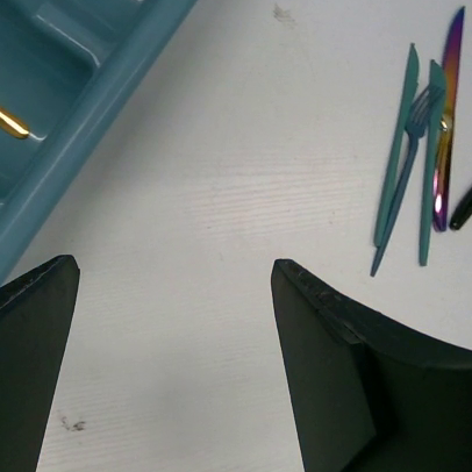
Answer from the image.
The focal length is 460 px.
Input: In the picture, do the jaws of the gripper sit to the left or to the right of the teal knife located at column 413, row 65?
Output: Left
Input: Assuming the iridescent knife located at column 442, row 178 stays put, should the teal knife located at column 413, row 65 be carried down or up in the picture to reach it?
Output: Down
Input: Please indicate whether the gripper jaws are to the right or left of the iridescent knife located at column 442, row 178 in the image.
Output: Left
